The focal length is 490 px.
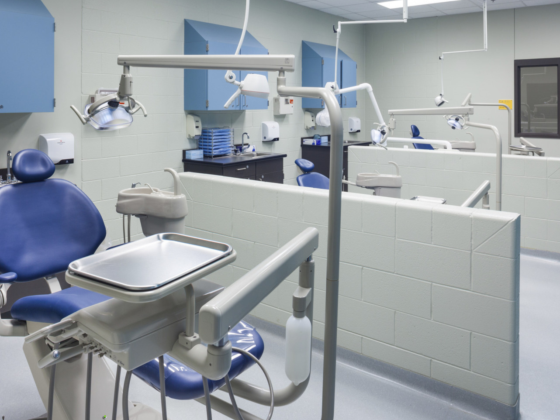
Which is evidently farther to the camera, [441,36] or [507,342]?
[441,36]

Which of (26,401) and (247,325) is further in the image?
(26,401)

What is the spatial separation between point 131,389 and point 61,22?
3.03 metres

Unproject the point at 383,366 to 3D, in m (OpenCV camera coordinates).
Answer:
(0.56, 0.85, 2.65)

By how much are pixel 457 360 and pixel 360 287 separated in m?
0.60

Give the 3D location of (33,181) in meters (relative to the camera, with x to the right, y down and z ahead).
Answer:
(-1.15, -0.13, 2.27)

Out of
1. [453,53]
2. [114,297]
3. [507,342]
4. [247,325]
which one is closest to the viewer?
[114,297]

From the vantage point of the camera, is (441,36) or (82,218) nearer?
(82,218)

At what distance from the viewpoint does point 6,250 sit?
6.85 feet

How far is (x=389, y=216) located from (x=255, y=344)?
1203 mm

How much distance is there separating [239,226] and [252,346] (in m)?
1.64

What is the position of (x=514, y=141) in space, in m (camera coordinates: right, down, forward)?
(3.59, -1.06, 7.48)

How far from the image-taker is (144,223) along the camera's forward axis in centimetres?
222

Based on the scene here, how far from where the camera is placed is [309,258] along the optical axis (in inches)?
51.2

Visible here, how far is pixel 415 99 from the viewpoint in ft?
26.7

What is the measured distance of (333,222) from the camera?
1286 mm

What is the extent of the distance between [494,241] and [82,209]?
1941 millimetres

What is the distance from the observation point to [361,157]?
558 cm

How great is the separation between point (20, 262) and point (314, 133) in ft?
18.2

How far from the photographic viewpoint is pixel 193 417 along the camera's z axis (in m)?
2.32

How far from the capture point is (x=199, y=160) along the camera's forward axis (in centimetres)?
515

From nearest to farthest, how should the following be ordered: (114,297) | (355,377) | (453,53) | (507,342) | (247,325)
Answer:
(114,297) < (247,325) < (507,342) < (355,377) < (453,53)

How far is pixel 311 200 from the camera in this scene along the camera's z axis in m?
2.82
